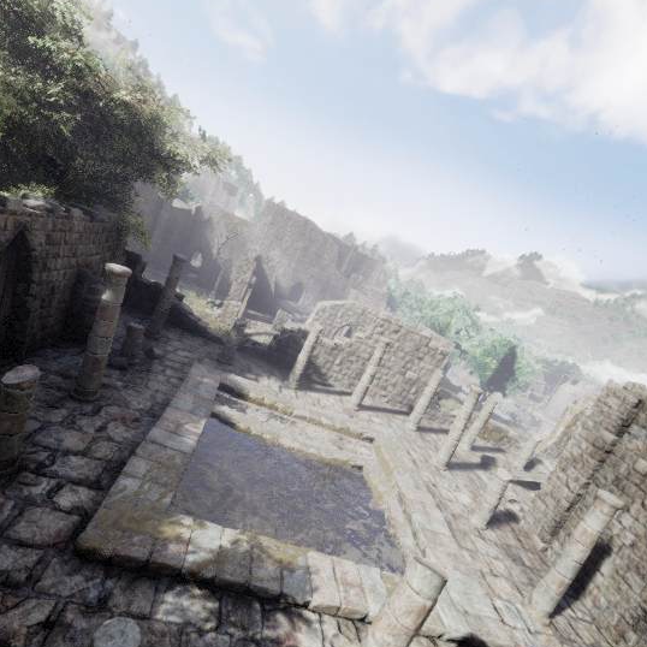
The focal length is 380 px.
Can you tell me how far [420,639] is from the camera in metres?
7.98

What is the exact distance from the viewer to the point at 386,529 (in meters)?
11.6

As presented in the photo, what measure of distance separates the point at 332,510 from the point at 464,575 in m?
3.94

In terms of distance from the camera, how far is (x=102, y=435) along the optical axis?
32.2ft

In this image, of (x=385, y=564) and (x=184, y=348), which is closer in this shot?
(x=385, y=564)

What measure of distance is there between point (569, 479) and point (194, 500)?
12886 mm

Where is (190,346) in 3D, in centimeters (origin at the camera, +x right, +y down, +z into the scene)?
(-643, 116, 1860)

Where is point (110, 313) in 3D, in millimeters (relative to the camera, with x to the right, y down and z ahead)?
(-5764, -258, 10425)

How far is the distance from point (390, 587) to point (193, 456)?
622 centimetres

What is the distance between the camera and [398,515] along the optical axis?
12.6m

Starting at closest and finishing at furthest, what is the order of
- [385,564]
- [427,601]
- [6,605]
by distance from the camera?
[427,601]
[6,605]
[385,564]

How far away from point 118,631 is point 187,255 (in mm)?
47698

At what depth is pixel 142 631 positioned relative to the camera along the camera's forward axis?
19.6 feet

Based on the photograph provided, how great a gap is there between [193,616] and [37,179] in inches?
579

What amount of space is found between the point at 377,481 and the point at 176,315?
13.0 metres

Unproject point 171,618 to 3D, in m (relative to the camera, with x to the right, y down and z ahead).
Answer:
(-2.58, 5.01, 6.35)

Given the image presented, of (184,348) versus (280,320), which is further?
(280,320)

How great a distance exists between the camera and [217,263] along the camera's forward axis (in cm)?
4997

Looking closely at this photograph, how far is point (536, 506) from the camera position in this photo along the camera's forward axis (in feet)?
47.6

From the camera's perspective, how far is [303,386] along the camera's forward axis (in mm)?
19835

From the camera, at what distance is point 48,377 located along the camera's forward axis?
11350mm

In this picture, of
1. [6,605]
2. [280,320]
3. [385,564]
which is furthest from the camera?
[280,320]

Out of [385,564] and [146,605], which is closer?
[146,605]
